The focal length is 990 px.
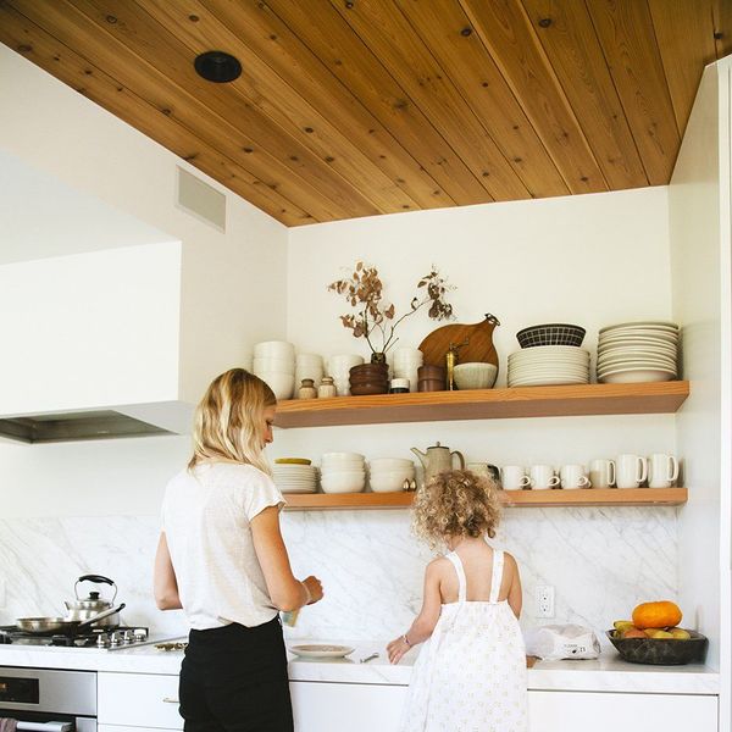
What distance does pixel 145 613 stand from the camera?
3.90 metres

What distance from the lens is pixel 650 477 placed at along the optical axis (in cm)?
330

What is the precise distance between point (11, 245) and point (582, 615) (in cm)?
239

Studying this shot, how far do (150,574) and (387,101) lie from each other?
2075 mm

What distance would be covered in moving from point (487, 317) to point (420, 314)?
31 centimetres

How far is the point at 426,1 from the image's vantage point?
2.46 meters

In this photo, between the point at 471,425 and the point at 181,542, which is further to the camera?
the point at 471,425

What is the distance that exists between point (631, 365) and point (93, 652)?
2.01 metres

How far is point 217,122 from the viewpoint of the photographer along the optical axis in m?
3.17

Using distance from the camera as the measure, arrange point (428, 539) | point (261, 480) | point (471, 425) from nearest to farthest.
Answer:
point (261, 480) < point (428, 539) < point (471, 425)

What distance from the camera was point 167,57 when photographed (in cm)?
273

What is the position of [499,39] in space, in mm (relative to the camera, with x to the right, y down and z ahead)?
(356, -868, 2633)

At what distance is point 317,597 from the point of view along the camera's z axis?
277cm

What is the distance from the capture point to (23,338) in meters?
3.61

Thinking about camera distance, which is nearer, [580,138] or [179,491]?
[179,491]

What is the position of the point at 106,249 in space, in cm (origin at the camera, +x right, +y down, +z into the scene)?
(-92, -41, 350)

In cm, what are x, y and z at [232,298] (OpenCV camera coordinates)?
(-50, -26, 373)

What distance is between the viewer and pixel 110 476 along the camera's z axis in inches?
159

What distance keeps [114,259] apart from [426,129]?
119 centimetres

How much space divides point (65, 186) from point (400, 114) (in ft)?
3.42

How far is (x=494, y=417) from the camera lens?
368 centimetres

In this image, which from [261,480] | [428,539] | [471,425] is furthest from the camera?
[471,425]

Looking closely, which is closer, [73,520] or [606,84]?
[606,84]
